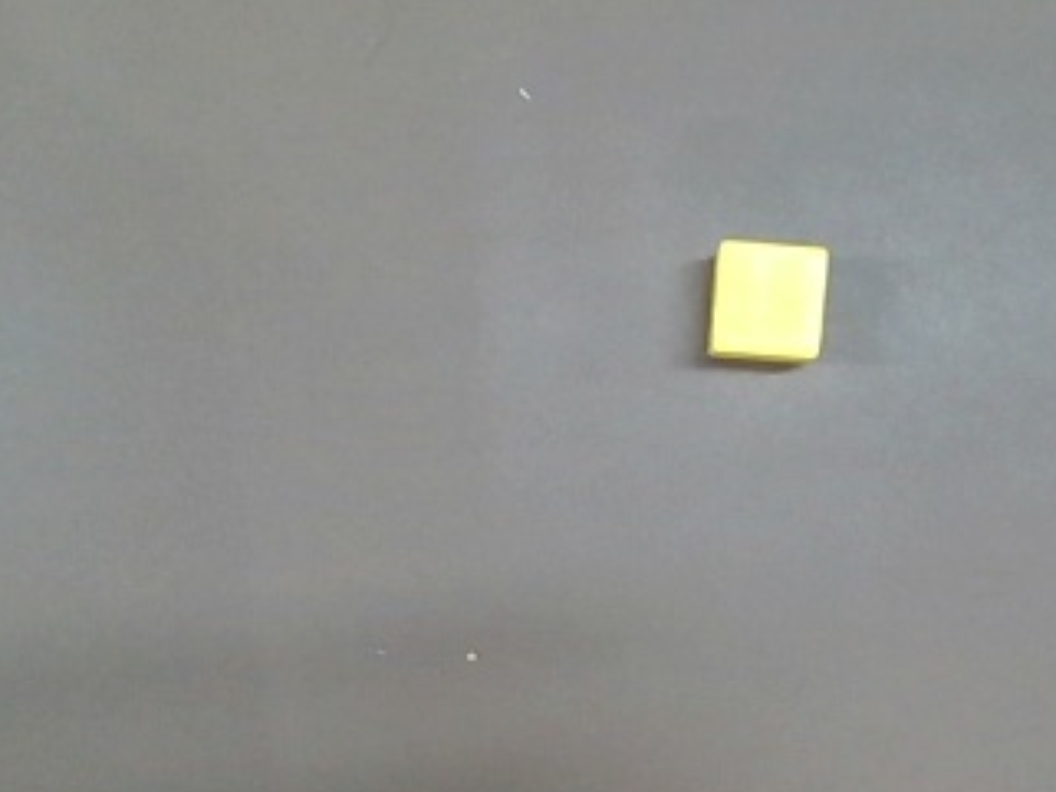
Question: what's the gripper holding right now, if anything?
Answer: no gripper is visible in the photo, and nothing is seen being held.

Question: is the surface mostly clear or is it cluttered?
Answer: mostly clear

Question: The block at (764, 300) less wide than 2 centimetres?
Answer: no

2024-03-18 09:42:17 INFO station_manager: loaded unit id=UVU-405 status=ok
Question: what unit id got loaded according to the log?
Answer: UVU-405

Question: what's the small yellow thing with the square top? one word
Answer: block

